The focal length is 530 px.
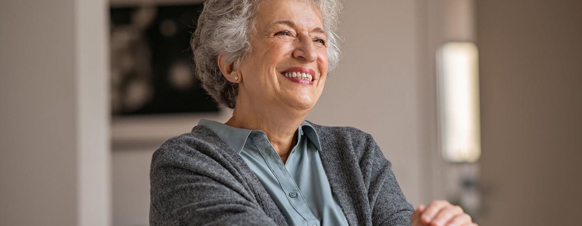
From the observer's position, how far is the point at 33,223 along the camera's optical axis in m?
2.48

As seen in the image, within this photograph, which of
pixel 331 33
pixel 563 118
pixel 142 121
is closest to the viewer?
pixel 331 33

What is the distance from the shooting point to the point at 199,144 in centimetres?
121

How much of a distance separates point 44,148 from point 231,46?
153 cm

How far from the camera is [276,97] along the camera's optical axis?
133cm

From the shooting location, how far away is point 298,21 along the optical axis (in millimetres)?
1375

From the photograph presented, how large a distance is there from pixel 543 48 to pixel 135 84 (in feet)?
9.27

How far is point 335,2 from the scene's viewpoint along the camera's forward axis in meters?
1.54

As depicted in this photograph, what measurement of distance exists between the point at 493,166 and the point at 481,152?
15 centimetres

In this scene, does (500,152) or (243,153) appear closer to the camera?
(243,153)

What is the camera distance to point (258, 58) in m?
1.37

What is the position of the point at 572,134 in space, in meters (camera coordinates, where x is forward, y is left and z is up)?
(3.04, -1.62, -0.12)

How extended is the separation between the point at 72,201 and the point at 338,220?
171cm

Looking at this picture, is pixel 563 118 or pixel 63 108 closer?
pixel 63 108

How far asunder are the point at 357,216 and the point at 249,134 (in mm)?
333

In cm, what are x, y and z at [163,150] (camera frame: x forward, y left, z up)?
(119, 29, -8)

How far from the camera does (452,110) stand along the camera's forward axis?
4.20 meters

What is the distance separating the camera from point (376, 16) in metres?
3.61

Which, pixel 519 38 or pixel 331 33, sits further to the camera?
pixel 519 38

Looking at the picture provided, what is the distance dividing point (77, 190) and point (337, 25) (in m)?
1.59

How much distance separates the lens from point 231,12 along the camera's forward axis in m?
1.41

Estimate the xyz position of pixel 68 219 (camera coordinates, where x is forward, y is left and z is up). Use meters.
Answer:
(2.49, 1.05, -0.50)

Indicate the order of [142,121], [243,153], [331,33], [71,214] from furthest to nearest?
[142,121], [71,214], [331,33], [243,153]
